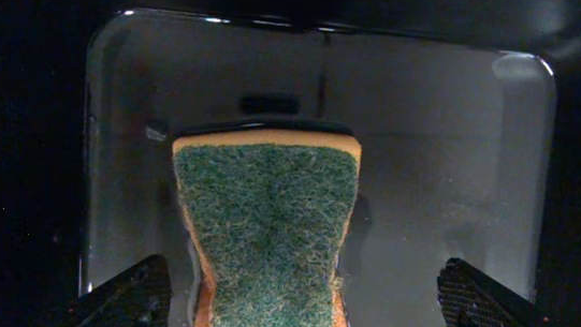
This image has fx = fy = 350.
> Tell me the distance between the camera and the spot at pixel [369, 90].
~124 millimeters
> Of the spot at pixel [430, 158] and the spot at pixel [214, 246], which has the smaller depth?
the spot at pixel [214, 246]
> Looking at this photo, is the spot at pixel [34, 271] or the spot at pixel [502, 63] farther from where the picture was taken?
the spot at pixel [502, 63]
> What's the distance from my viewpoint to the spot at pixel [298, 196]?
~94 millimeters
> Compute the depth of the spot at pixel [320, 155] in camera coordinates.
~90 millimeters
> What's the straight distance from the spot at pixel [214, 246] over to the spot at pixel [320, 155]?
~39 millimeters
